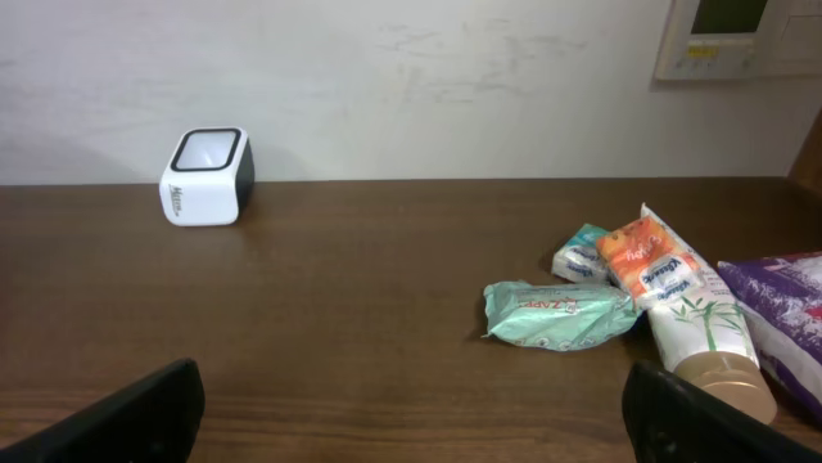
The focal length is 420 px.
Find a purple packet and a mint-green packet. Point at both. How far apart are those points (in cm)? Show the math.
Purple packet: pixel (775, 283), depth ≈ 30.5 cm
Mint-green packet: pixel (563, 317), depth ≈ 31.2 cm
Offset in the image plane ≈ 15.7 cm
Depth offset = 31.2 - 30.5 = 0.7 cm
Total distance = √(offset in the image plane² + depth offset²) = √(15.7² + 0.7²) = 15.7 cm
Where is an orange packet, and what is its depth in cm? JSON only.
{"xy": [655, 268], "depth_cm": 32.4}
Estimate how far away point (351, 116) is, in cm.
58.9
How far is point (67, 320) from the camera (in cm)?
36.7
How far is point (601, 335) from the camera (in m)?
0.31
